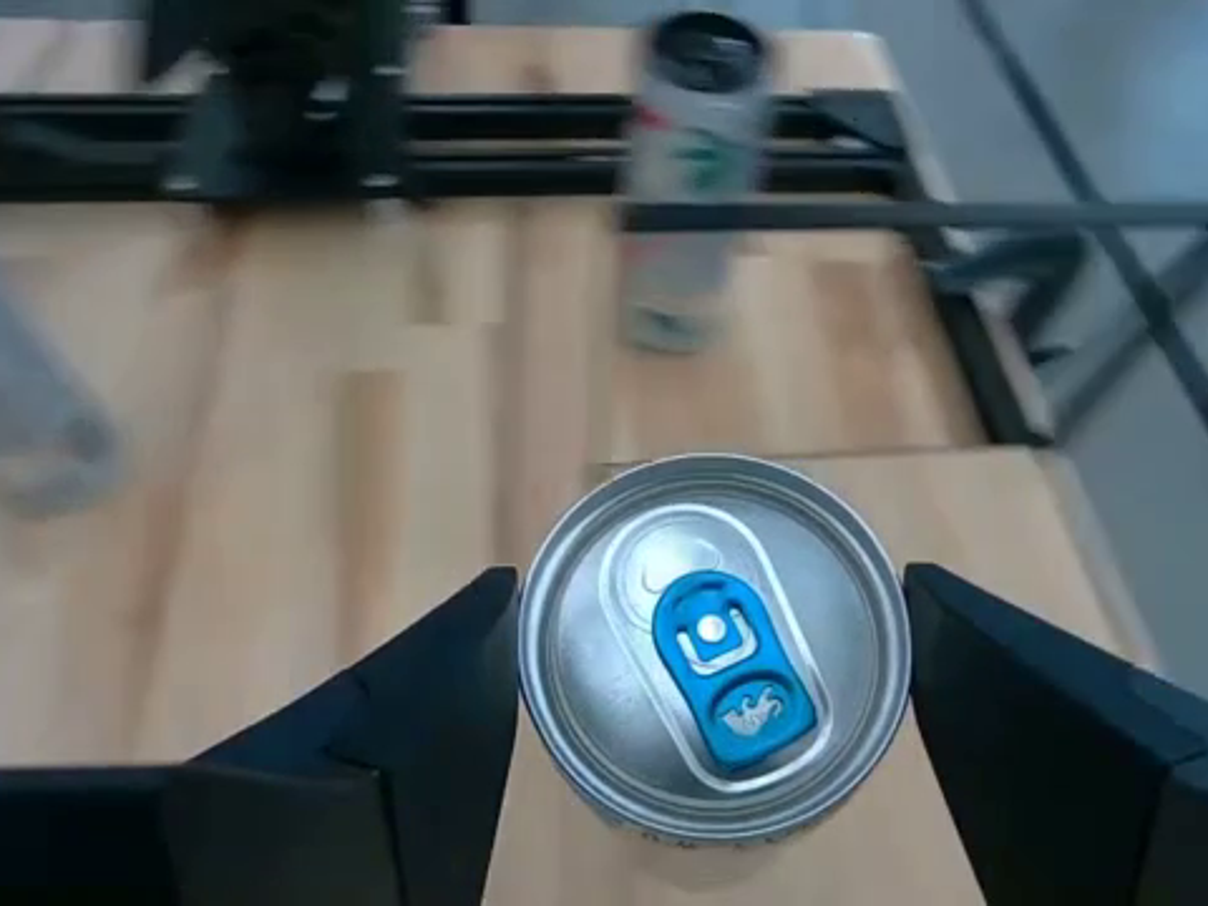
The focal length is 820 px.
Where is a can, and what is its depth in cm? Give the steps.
Position in the image: (715, 625)
Opposite edges: (714, 456), (714, 841)
Apparent span = 841 - 456 = 385 px
Physical span ≈ 4.9 cm
Depth = focal length × physical span / apparent span = 820 × 4.9 / 385 = 10.4 cm
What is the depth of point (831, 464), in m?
0.35
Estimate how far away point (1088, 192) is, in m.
1.94
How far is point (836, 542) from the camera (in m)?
0.11
